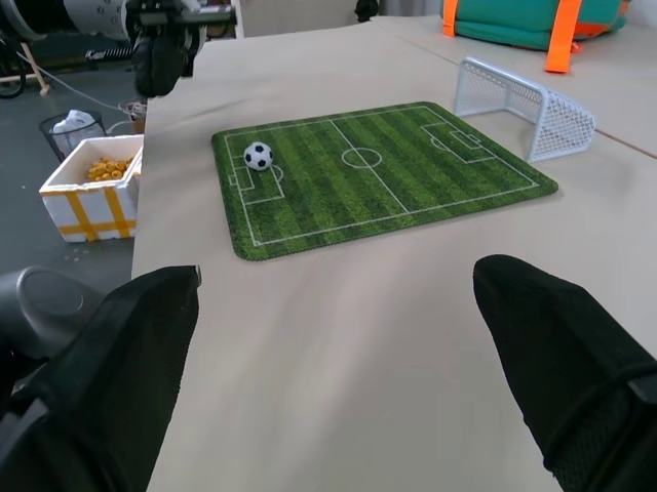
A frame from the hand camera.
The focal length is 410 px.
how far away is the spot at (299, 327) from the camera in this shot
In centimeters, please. About 20.3 cm
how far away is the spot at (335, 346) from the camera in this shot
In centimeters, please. About 19.2 cm
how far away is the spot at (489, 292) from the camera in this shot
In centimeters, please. About 9.3 cm
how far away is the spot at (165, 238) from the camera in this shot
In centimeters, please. About 27.0 cm
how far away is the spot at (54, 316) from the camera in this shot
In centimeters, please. About 38.8 cm
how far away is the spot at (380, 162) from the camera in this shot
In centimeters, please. About 33.4 cm
